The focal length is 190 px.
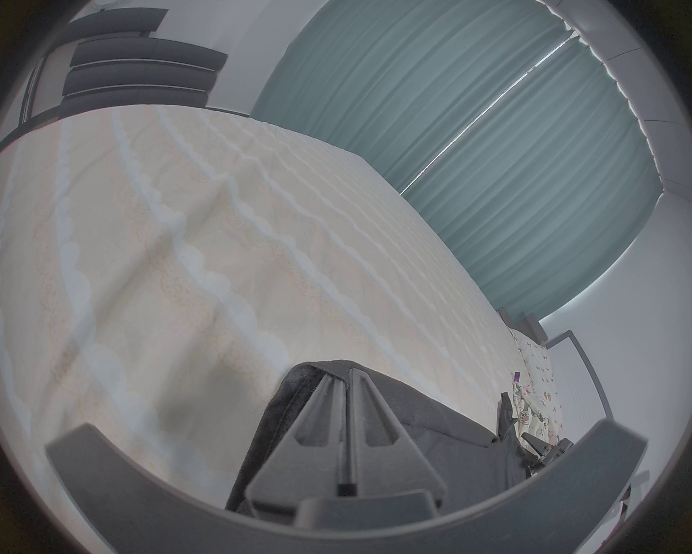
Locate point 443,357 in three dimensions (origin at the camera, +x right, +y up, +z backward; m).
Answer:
(0.145, -0.119, -0.243)

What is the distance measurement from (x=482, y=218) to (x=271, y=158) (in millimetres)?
1492

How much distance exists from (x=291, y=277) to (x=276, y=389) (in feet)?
0.292

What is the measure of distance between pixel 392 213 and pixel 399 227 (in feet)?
0.256

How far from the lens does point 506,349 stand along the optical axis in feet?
2.104

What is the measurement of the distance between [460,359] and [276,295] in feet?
1.021

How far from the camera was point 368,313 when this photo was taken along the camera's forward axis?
0.193 m

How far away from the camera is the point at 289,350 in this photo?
0.118m

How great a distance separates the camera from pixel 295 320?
0.442 feet

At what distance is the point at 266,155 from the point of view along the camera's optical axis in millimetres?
263

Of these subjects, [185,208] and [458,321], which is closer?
[185,208]

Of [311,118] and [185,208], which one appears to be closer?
[185,208]

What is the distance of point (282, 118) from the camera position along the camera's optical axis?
4.812 ft

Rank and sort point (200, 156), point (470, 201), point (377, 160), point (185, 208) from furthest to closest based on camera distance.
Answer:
point (377, 160) → point (470, 201) → point (200, 156) → point (185, 208)

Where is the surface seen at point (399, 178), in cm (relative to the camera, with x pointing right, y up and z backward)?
(41.9, 75.7, -130.4)

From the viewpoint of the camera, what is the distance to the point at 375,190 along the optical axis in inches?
23.79

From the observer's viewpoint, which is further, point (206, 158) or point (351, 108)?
point (351, 108)

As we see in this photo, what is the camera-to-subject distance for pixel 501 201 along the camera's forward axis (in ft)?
3.484

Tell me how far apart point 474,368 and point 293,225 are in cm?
39.8

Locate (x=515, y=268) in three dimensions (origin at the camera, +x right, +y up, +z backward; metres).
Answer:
(1.415, 0.071, -1.212)

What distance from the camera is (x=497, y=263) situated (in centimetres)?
126.8

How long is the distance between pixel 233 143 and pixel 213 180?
0.418 ft

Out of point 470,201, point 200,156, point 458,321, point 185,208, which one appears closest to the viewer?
point 185,208
